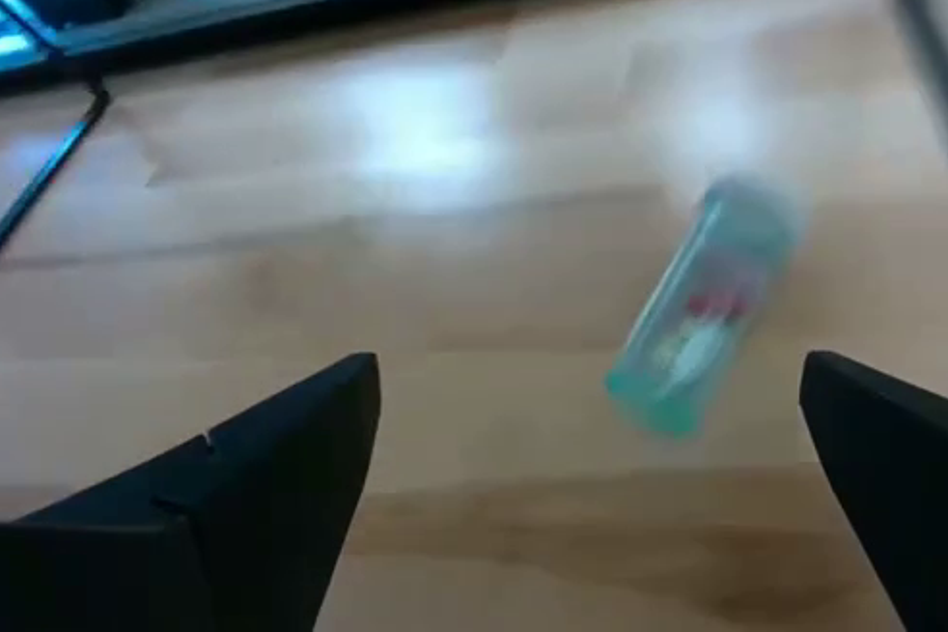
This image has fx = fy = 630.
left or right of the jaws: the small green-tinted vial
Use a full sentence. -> For alignment with the small green-tinted vial, the direction of travel is right.
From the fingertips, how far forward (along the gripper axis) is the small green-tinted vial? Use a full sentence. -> Ignoring sideways offset, the small green-tinted vial is ahead of the fingertips along the gripper's axis by 4.4 centimetres.
